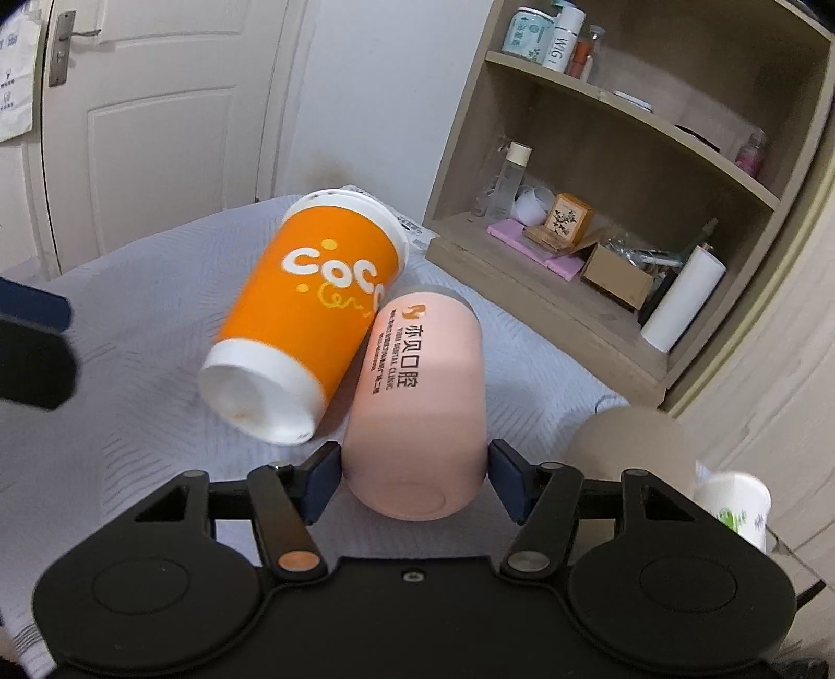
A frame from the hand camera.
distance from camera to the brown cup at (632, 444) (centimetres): 15.1
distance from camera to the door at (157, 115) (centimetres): 76.6
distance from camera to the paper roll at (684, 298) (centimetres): 48.4
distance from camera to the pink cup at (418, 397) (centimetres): 13.0
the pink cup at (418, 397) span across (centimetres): 4.9
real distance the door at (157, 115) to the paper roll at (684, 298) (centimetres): 132.5
